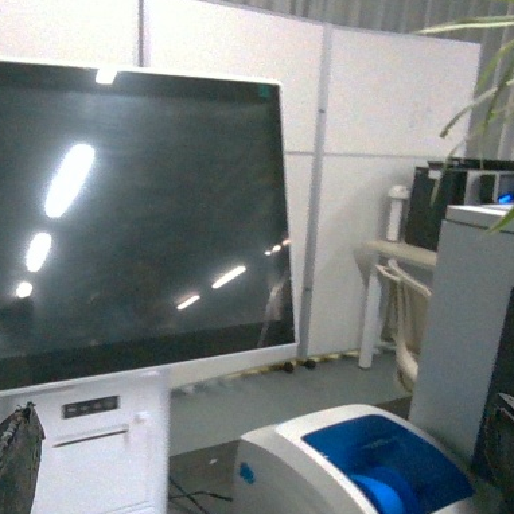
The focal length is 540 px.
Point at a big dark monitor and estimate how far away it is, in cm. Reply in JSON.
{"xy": [106, 211], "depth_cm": 38.5}
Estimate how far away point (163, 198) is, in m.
0.406
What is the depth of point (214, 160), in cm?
42.8
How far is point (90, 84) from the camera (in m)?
0.383
